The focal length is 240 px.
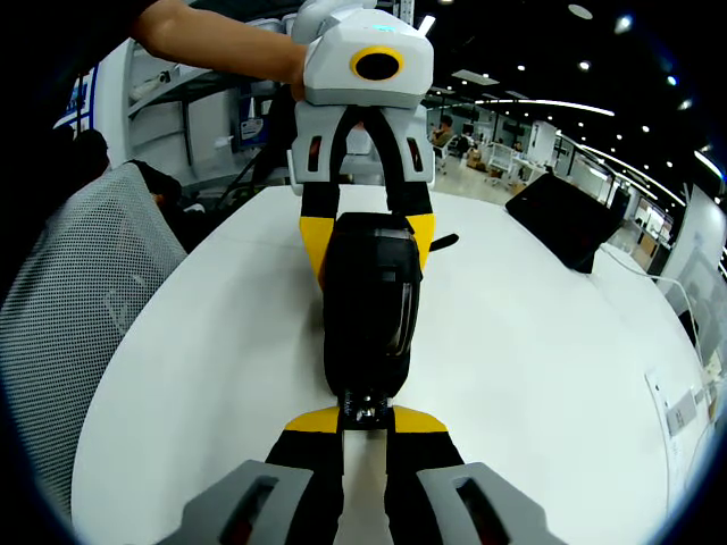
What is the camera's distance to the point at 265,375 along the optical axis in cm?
14.1

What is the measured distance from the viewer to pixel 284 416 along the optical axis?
12.2cm

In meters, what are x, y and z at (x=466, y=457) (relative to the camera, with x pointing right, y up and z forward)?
(0.057, -0.097, 0.106)

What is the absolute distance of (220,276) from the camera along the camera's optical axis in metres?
0.215

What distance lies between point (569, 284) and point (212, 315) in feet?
1.387

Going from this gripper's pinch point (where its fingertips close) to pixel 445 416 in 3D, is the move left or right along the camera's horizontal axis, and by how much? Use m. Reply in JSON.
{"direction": "right", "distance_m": 0.044}

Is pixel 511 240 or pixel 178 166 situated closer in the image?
pixel 511 240

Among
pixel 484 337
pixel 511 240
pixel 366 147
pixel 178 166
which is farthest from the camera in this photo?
pixel 178 166

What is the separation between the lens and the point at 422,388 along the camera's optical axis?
142 mm

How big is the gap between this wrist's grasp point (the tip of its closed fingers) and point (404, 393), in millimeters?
24

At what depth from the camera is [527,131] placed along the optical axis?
3701 mm

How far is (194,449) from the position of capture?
92 mm

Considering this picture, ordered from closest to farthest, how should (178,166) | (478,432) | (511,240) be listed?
1. (478,432)
2. (511,240)
3. (178,166)

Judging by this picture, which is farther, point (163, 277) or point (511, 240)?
point (511, 240)

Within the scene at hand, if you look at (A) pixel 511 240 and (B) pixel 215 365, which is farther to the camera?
(A) pixel 511 240

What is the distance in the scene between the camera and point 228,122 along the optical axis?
65.64 inches

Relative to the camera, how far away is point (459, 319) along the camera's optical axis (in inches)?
7.51

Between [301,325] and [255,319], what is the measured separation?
0.040 m

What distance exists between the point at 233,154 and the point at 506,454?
1.401 meters

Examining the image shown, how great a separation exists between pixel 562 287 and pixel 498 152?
16.568 feet

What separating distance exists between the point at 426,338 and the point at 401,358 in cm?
7.4

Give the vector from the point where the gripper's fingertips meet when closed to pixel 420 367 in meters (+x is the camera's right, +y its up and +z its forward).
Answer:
(0.033, 0.009, 0.029)

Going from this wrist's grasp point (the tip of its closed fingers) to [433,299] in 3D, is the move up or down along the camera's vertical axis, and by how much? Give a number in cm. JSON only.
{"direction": "up", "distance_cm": 5.3}

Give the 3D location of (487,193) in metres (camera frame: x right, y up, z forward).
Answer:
(1.784, 1.419, 3.025)

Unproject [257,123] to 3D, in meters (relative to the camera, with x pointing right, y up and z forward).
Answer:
(-1.047, 1.594, 1.716)

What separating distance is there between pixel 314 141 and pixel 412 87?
0.070m

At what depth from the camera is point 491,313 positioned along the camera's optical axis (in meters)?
0.197
